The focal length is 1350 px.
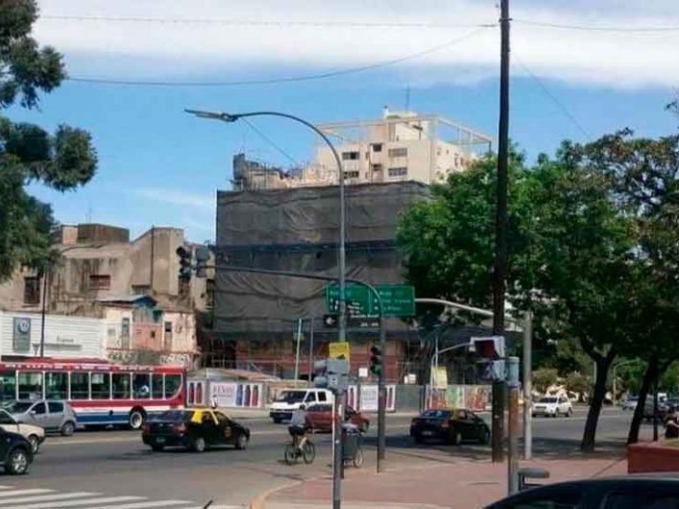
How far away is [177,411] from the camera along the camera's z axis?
45428mm

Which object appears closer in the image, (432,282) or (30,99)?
(30,99)

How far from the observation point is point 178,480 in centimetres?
3230

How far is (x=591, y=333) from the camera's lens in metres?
44.0

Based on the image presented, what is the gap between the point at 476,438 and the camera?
53760 millimetres

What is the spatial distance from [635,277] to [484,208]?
619 centimetres

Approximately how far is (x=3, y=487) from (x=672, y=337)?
23.0m

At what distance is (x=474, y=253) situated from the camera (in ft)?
149

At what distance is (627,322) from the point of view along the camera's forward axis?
42746 mm

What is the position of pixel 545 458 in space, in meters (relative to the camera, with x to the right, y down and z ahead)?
(6.50, 6.42, 42.38)

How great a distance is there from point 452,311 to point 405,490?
17328 millimetres

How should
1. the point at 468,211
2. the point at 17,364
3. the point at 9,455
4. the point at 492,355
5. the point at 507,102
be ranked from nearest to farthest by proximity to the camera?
the point at 492,355 < the point at 9,455 < the point at 507,102 < the point at 468,211 < the point at 17,364

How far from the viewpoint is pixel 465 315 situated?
151 feet

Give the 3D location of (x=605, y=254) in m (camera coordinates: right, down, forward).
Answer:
(8.38, -0.02, 42.44)

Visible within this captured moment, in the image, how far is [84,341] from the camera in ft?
255

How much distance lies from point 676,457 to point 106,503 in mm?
11136

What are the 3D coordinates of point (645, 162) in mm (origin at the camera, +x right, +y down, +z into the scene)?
(8430, -2524, 37061)

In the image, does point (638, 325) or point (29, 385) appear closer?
point (638, 325)

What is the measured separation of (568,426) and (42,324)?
29.0 m

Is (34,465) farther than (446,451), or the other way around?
(446,451)

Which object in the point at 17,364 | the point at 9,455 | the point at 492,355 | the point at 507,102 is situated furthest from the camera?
the point at 17,364

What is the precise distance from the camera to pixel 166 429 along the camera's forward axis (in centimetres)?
4365

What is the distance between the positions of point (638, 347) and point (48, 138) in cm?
2348
